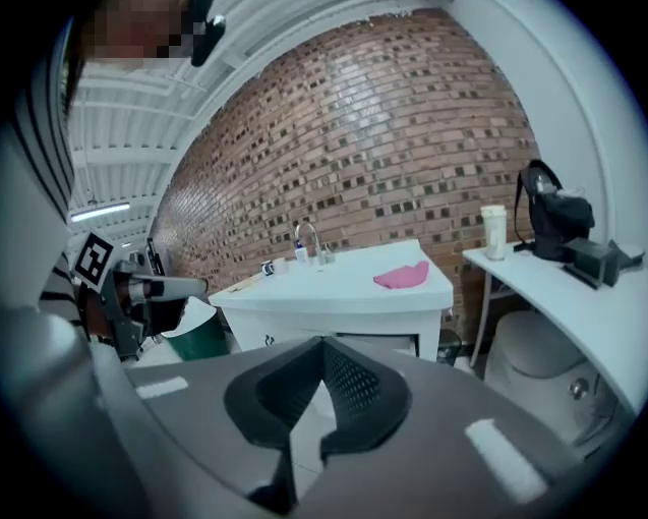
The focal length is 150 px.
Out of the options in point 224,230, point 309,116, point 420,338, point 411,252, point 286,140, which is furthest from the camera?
point 224,230

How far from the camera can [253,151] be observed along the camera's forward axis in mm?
926

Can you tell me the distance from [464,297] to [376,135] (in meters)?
0.979

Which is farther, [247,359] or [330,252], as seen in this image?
[330,252]

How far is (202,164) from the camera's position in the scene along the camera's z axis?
1191 mm

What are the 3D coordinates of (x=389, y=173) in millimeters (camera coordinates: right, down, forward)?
(321, -425, 670)

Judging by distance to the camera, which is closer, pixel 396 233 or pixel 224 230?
pixel 396 233

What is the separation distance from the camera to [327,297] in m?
0.396

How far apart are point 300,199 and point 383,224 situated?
1.639ft

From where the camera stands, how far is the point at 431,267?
1.335 feet

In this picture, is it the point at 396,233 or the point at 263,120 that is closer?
the point at 396,233

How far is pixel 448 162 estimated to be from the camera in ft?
1.773

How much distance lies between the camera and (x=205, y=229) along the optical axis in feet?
4.561

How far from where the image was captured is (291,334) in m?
0.546

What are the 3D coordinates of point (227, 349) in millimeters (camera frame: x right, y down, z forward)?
(-1006, 938, 1317)

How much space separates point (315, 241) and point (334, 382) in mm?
781

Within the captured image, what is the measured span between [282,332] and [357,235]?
60.0 centimetres

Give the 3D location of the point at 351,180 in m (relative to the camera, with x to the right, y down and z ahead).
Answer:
(0.144, -0.415, 0.750)

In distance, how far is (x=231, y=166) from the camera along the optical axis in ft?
3.423

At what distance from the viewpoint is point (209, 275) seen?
1605mm

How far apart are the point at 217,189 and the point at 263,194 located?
0.621 meters

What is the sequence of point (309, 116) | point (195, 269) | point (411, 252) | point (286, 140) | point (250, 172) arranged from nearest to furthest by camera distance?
point (411, 252)
point (309, 116)
point (286, 140)
point (250, 172)
point (195, 269)

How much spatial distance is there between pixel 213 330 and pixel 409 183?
1.815 m
